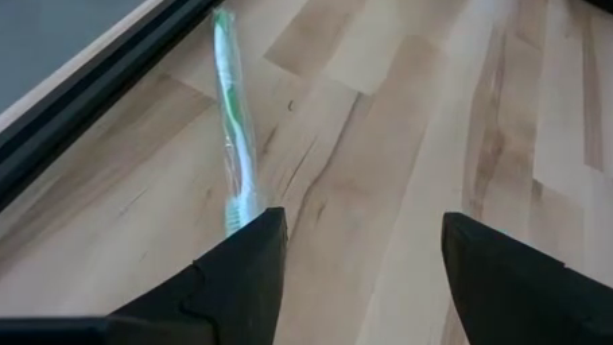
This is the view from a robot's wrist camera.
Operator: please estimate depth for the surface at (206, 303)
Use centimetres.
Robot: 6.4
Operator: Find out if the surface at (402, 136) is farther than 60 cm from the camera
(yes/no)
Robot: No
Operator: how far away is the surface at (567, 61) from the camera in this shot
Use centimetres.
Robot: 41.7
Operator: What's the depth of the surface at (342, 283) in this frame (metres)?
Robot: 0.239
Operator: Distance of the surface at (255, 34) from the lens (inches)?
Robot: 12.8
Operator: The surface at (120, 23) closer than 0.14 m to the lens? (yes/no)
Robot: No
